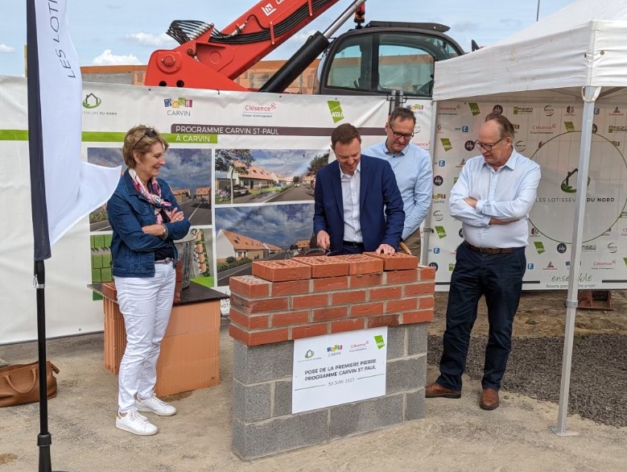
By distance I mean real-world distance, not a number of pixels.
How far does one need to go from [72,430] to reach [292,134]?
10.1 ft

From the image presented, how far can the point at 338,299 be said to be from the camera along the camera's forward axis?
3.38 metres

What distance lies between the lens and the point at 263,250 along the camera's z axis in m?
5.61

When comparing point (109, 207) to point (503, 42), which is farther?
point (503, 42)

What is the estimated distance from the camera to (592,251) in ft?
19.7

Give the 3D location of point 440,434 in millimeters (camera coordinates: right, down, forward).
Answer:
(740, 1155, 3650)

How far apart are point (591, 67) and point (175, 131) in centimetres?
314

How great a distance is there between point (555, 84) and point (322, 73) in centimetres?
423

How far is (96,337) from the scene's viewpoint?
5401 millimetres

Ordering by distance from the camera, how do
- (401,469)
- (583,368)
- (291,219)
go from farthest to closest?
1. (291,219)
2. (583,368)
3. (401,469)

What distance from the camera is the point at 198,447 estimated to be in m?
3.47

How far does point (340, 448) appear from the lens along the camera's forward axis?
11.3 ft

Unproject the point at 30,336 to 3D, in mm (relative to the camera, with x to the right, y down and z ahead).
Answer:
(-2137, 758, 4737)

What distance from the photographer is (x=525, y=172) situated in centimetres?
384

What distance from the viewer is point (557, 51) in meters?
3.61

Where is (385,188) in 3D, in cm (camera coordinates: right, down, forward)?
(44, -30, 387)

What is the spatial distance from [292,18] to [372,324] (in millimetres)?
4612

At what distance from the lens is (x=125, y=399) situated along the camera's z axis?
12.0 feet

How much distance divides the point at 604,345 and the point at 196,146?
12.7 ft

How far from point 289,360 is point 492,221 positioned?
1525 mm

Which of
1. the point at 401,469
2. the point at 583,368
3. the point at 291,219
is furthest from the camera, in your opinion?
the point at 291,219

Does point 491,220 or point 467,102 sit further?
point 467,102

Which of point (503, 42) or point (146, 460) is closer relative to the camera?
point (146, 460)
